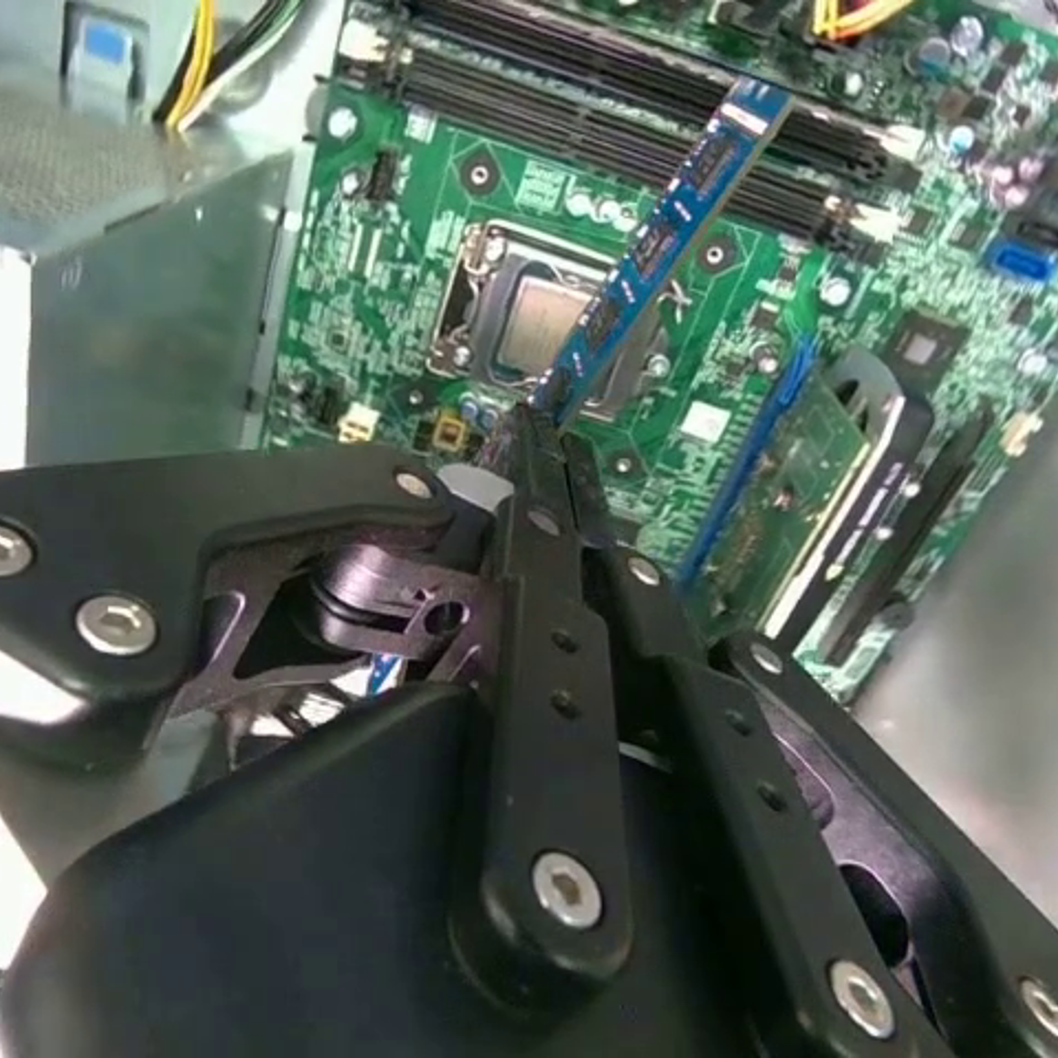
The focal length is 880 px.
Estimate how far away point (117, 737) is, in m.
0.07
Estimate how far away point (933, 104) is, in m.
0.24
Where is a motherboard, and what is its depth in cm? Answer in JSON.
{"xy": [946, 241], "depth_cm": 25.5}
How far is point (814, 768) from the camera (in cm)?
11.0
